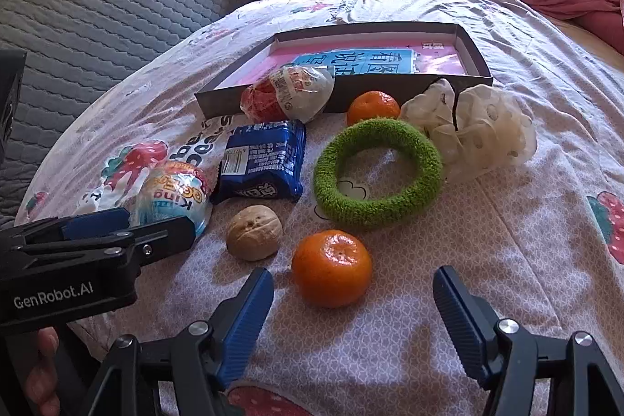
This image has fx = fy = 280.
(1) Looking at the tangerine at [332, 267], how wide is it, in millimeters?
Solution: About 38 millimeters
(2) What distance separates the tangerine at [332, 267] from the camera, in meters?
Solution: About 0.122 meters
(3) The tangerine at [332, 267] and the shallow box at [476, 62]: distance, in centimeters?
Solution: About 26.7 centimeters
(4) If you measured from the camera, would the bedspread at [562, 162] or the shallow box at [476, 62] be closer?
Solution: The bedspread
